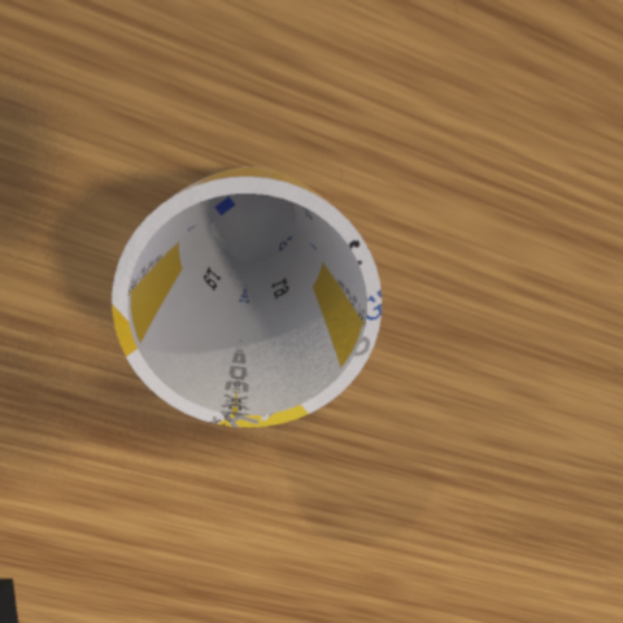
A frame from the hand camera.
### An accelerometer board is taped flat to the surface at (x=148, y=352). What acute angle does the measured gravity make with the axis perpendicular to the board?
85 deg.

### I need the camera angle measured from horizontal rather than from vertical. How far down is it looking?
68 deg.

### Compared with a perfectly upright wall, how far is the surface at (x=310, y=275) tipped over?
8 deg.

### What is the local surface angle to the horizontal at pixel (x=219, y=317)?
83 deg.

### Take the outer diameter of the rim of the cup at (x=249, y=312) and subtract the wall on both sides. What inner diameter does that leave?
0.04 meters.

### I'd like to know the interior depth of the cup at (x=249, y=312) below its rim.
0.07 meters.

